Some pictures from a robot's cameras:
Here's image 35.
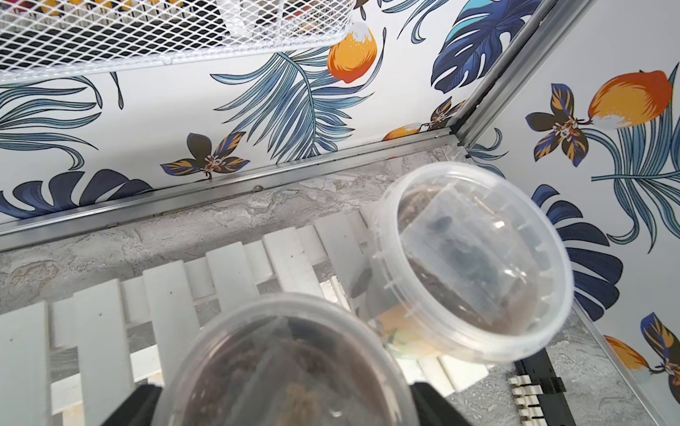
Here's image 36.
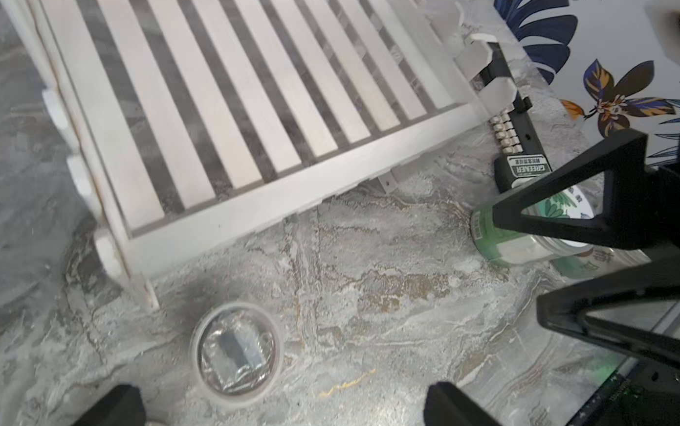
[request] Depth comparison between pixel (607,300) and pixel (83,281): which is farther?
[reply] pixel (83,281)
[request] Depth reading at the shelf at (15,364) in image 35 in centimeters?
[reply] 11.3 centimeters
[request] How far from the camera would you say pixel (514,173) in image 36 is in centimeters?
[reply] 49.2 centimeters
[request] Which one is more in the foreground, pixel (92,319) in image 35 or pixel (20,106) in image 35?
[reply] pixel (92,319) in image 35
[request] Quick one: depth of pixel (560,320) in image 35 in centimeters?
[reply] 11.9 centimeters
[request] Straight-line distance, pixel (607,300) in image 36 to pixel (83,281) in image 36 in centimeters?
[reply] 34.2 centimeters
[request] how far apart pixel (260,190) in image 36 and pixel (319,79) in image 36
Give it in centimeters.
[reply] 10.4 centimeters
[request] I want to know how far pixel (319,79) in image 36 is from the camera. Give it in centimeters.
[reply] 25.0 centimeters
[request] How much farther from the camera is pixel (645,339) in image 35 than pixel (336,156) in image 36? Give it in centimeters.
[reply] 35.2 centimeters
